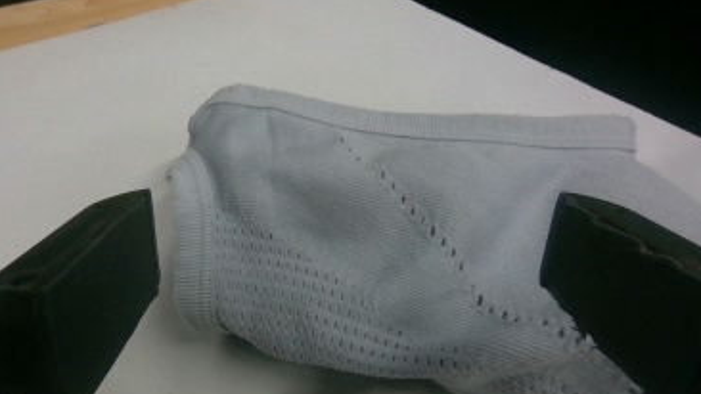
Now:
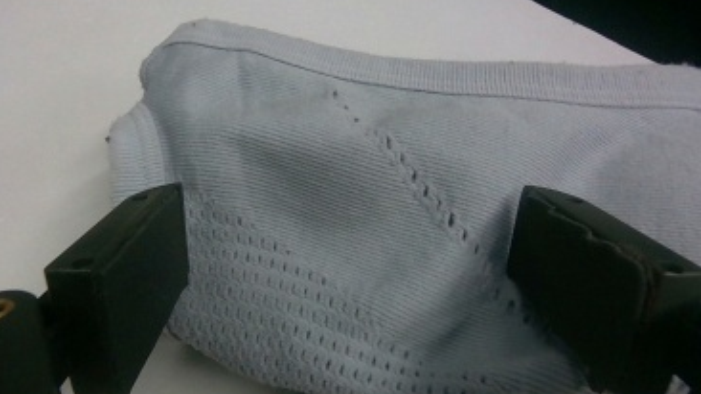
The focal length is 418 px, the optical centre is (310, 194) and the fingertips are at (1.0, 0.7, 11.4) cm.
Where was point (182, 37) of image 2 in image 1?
[222, 99]
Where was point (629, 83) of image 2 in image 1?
[567, 130]
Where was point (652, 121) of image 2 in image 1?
[586, 158]
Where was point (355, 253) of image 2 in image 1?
[359, 259]
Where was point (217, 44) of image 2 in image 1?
[250, 104]
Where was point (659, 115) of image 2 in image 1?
[592, 154]
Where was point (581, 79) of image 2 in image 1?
[530, 127]
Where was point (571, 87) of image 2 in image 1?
[522, 133]
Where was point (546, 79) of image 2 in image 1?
[503, 127]
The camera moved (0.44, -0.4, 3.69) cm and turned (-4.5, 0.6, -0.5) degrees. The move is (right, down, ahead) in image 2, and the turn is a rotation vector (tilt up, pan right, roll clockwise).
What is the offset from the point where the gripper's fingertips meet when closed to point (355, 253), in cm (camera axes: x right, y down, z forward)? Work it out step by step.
Match in image 1: (359, 259)
Lens distortion: small
Without the rotation = (359, 259) rotated by (4.5, -0.6, 0.5) degrees = (354, 226)
Shift in y = 226 − 253 = -27 px
Pixels from centre = 226 − 194 = 32 px
Depth = (focal length × move down − pixels from centre × move ahead) / shift = (418 × (-0.4) − 32 × 3.69) / (-27) = (-167.2 − 118.08) / (-27) = -285.28 / (-27) = 10.6 cm
Right of the camera = (x − centre x) × depth / focal length = (355 − 310) × 10.6 / 418 = 1.1 cm
Down from the camera = (y − centre y) × depth / focal length = (253 − 194) × 10.6 / 418 = 1.5 cm
From the fingertips = (right, down, depth) − fingertips = (1.1, 1.5, 10.6) − (1.0, 0.7, 11.4) = (0.1, 0.8, -0.8) cm
Between the fingers? yes
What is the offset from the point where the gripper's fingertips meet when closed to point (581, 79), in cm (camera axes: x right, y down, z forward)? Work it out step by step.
Match in image 1: (530, 127)
Lens distortion: small
Without the rotation = (530, 127) rotated by (4.5, -0.6, 0.5) degrees = (529, 95)
Shift in x = 529 − 581 = -52 px
Pixels from centre = 529 − 310 = 219 px
Depth = (focal length × move right − pixels from centre × move ahead) / shift = (418 × 0.44 − 219 × 3.69) / (-52) = (183.92 − 808.11) / (-52) = -624.19 / (-52) = 12.0 cm
Right of the camera = (x − centre x) × depth / focal length = (581 − 310) × 12.0 / 418 = 7.8 cm
Down from the camera = (y − centre y) × depth / focal length = (79 − 194) × 12.0 / 418 = -3.3 cm
From the fingertips = (right, down, depth) − fingertips = (7.8, -3.3, 12.0) − (1.0, 0.7, 11.4) = (6.8, -4.0, 0.6) cm
Between the fingers? no
